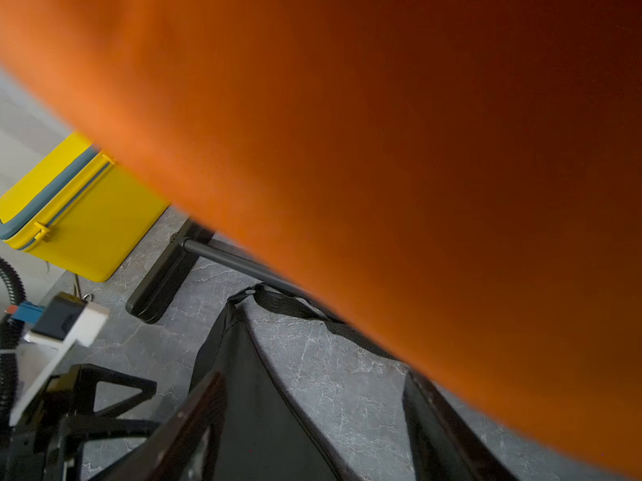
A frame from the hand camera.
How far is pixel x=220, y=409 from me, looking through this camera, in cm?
9.4 centimeters.

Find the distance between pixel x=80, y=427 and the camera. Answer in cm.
20.5 centimeters.

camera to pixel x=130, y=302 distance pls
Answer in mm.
373 millimeters.

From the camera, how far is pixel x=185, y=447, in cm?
7.0 centimeters.

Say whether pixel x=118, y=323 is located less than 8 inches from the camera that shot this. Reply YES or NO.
NO.

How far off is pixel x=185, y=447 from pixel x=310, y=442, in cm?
23.4 centimeters.

